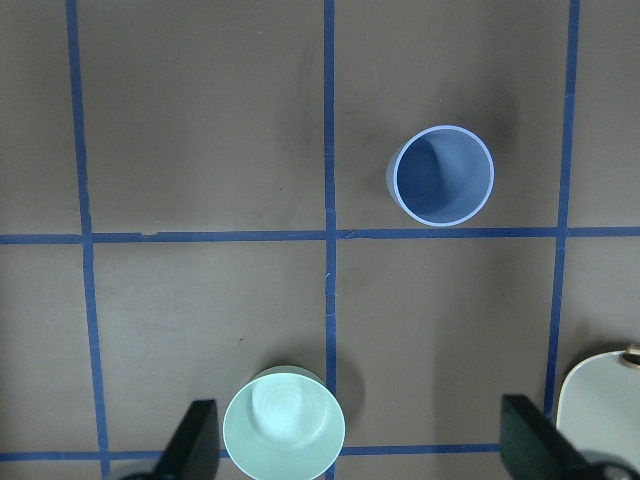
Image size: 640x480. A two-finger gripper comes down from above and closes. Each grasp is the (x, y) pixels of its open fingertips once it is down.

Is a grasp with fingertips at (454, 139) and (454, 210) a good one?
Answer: No

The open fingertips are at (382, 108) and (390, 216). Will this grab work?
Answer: No

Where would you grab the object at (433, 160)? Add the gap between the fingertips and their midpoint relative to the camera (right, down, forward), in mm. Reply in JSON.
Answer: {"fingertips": [[430, 230], [440, 121]], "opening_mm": 90, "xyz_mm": [94, -53, 386]}

